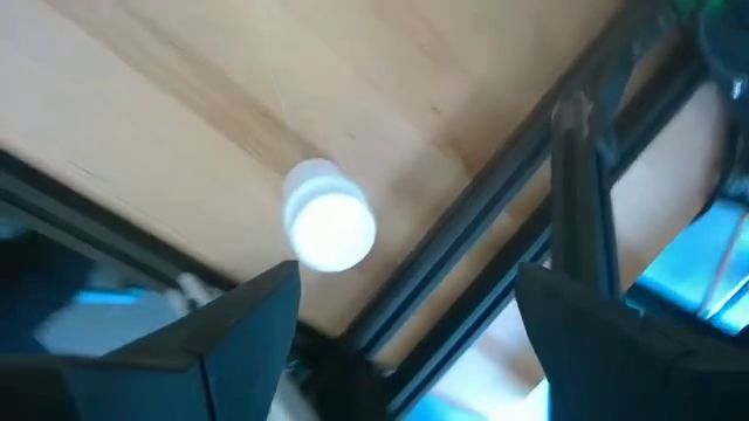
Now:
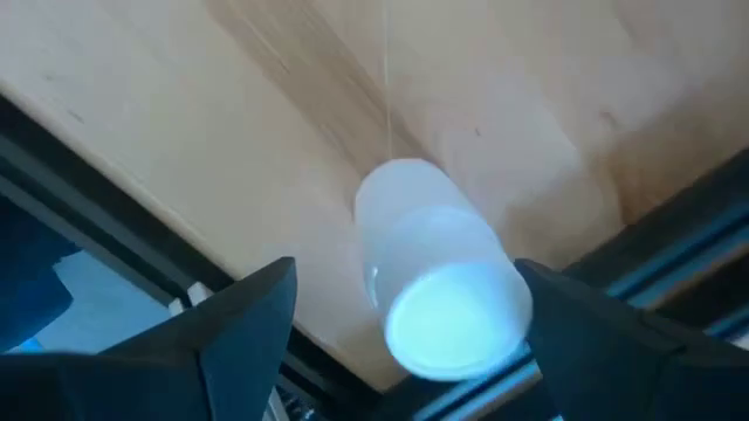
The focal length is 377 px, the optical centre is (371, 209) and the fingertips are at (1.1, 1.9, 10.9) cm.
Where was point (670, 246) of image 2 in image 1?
[496, 183]
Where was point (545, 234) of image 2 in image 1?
[421, 194]
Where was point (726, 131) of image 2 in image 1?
[512, 104]
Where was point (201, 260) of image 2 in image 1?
[186, 257]
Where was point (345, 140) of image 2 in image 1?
[265, 153]
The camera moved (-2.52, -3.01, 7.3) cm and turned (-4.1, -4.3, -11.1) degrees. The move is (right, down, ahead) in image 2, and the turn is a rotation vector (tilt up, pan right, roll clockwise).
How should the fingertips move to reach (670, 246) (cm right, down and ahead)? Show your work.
Match in image 1: (496, 183)
Lens distortion: small
Corrected for the turn = (496, 183) rotated by (4.1, 4.3, 11.1) degrees = (534, 183)
Disparity in x = 534 − 670 = -136 px
Pixels from centre = 534 − 371 = 163 px
Depth = (focal length × move right − pixels from centre × move ahead) ÷ disparity = (377 × (-2.52) − 163 × 7.3) ÷ (-136) = (-950.04 − 1189.9) ÷ (-136) = -2139.94 ÷ (-136) = 15.7 cm
Right of the camera ≈ 12.6 cm
Down from the camera ≈ 1.6 cm
From the fingertips = (right, down, depth) − fingertips = (12.6, 1.6, 15.7) − (1.1, 1.9, 10.9) = (11.5, -0.3, 4.8) cm
Between the fingers? no
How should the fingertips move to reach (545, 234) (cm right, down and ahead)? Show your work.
Match in image 1: (421, 194)
Lens distortion: small
Corrected for the turn = (421, 194) rotated by (4.1, 4.3, 11.1) degrees = (455, 180)
Disparity in x = 455 − 545 = -90 px
Pixels from centre = 455 − 371 = 84 px
Depth = (focal length × move right − pixels from centre × move ahead) ÷ disparity = (377 × (-2.52) − 84 × 7.3) ÷ (-90) = (-950.04 − 613.2) ÷ (-90) = -1563.24 ÷ (-90) = 17.4 cm
Right of the camera = (x − centre x) × depth ÷ focal length = (545 − 371) × 17.4 ÷ 377 = 8.0 cm
Down from the camera = (y − centre y) × depth ÷ focal length = (234 − 209) × 17.4 ÷ 377 = 1.2 cm
From the fingertips = (right, down, depth) − fingertips = (8.0, 1.2, 17.4) − (1.1, 1.9, 10.9) = (6.9, -0.7, 6.5) cm
Between the fingers? no
